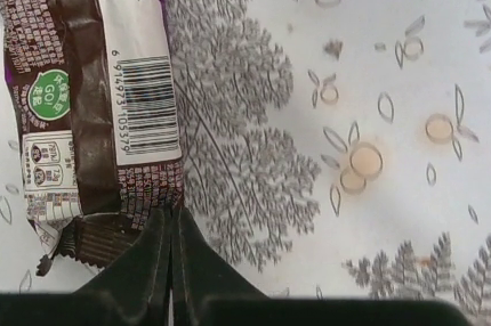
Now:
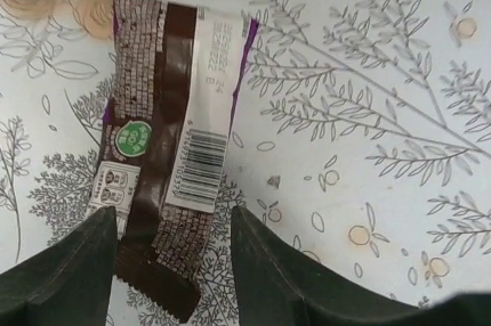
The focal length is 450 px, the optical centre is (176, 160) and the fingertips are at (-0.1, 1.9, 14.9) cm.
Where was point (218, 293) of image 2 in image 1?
[244, 190]
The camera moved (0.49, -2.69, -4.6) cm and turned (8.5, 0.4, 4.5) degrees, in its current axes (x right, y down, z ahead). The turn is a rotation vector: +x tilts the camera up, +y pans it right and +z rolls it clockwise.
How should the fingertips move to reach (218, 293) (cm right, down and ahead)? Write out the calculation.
Same point in image 1: (244, 190)
Lens distortion: small
With the camera's turn undone = (244, 190) rotated by (-8.5, -0.4, -4.5) degrees = (247, 253)
Shift in y = 253 - 293 = -40 px
Pixels from centre = 253 - 160 = 93 px
Depth = (focal length * move down - pixels from centre * move ahead) / shift = (450 * (-2.69) - 93 * (-4.6)) / (-40) = (-1210.5 - (-427.8)) / (-40) = -782.7 / (-40) = 19.6 cm
Right of the camera = (x - centre x) * depth / focal length = (218 - 176) * 19.6 / 450 = 1.8 cm
Down from the camera = (y - centre y) * depth / focal length = (293 - 160) * 19.6 / 450 = 5.8 cm
Offset = (right, down, depth) - fingertips = (1.8, 5.8, 19.6) - (-0.1, 1.9, 14.9) = (1.9, 3.9, 4.7) cm
Between the fingers? no
